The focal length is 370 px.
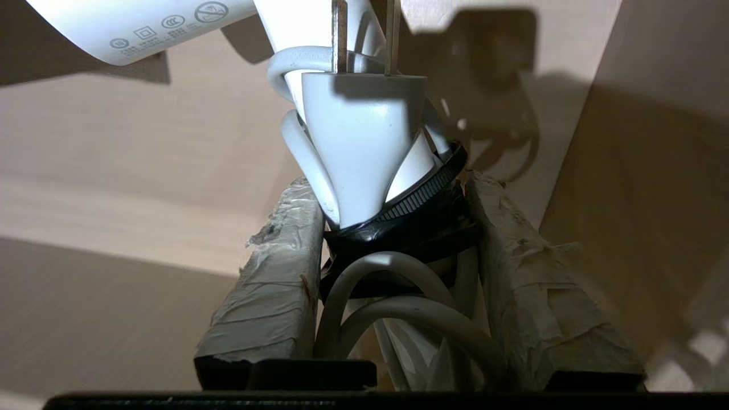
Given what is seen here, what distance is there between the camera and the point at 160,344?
24.1 centimetres

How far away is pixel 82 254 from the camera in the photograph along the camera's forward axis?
0.306m

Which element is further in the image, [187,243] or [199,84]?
[187,243]

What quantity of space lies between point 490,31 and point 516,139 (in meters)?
0.062

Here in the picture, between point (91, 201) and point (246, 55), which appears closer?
point (246, 55)

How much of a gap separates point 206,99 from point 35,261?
8.32 inches

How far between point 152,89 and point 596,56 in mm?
259

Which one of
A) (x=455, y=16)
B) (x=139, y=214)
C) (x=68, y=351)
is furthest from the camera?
(x=139, y=214)

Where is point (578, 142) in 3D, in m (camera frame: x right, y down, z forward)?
(0.119, -0.036, 0.204)

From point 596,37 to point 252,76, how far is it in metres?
0.189

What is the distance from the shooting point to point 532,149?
0.217 meters

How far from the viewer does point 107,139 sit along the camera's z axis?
25.4 cm

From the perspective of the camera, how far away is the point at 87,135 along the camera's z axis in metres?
0.255

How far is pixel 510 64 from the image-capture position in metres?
0.198

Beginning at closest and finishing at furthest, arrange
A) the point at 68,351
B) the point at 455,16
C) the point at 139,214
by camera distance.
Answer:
1. the point at 455,16
2. the point at 68,351
3. the point at 139,214

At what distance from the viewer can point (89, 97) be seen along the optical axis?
241 mm

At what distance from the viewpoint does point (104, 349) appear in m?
0.234

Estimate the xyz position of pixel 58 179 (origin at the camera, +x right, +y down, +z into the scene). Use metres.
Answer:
(-0.234, -0.021, 0.278)

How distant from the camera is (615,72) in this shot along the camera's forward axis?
0.176 metres

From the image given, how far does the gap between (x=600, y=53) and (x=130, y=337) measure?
329mm

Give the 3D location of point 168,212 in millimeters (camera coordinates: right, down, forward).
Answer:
(-149, 4, 277)

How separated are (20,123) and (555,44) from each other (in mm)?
351

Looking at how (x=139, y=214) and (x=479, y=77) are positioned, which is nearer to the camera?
(x=479, y=77)
